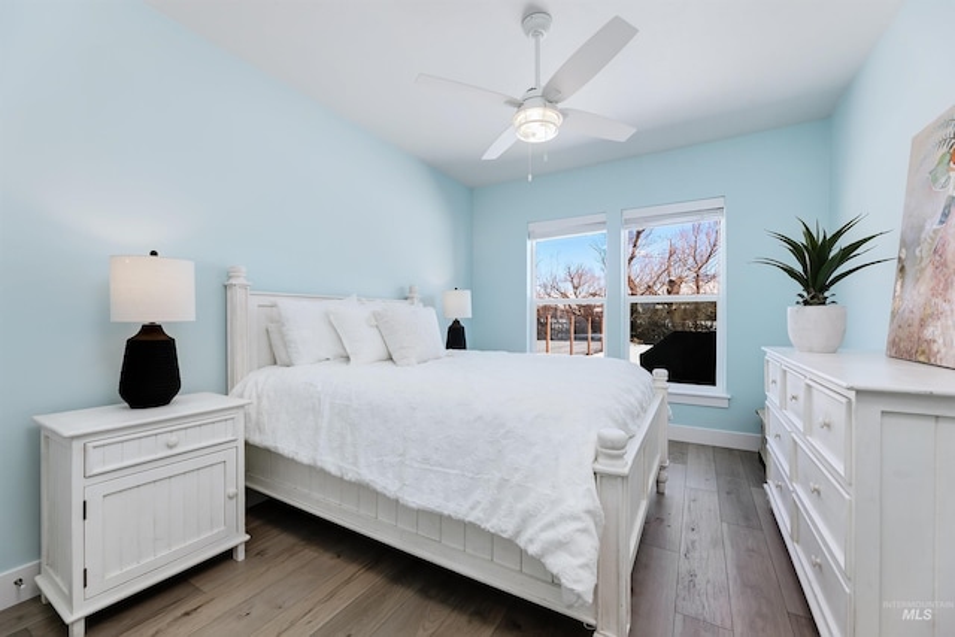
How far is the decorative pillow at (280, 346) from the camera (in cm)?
244.9
